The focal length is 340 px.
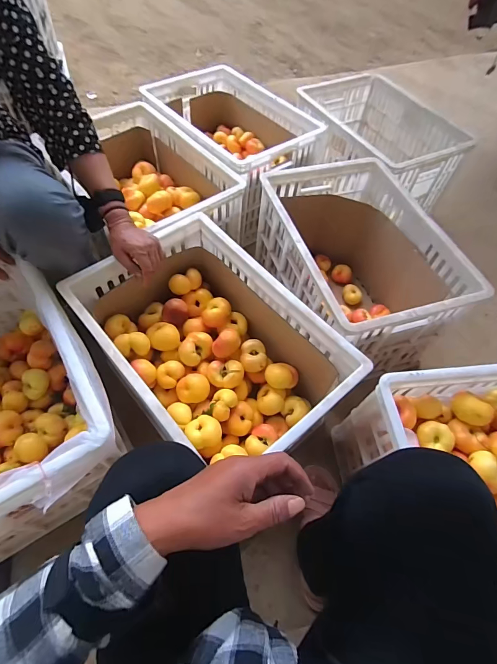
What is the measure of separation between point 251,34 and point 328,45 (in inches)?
17.52

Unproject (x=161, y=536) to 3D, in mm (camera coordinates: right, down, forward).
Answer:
(-69, 161, 260)

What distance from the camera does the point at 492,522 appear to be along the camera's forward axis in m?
0.359

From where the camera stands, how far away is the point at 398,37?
2016 millimetres

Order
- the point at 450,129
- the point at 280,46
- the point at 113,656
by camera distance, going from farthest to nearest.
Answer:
the point at 280,46 → the point at 450,129 → the point at 113,656

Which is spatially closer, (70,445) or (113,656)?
(113,656)

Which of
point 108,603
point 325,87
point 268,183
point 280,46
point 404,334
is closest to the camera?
point 108,603

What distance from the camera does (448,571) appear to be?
1.348 ft

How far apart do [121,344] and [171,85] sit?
2.948 feet

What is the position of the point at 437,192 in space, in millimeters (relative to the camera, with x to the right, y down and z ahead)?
(583, -426, 1101)

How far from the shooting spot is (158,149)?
1079 mm

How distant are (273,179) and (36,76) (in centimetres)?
51.7

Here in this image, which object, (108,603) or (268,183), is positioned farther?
(268,183)

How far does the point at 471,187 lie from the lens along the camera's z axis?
1.453m

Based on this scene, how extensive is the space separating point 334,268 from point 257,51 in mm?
1662

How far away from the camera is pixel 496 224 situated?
1249mm

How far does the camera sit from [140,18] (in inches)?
82.58

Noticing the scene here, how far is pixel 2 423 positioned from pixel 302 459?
2.145ft

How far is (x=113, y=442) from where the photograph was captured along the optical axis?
1.744 ft

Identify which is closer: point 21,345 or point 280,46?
point 21,345

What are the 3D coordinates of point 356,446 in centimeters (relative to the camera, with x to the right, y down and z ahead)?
(22.3, 23.9, 70.6)

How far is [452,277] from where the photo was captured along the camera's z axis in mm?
788

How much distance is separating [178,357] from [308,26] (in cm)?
233.6
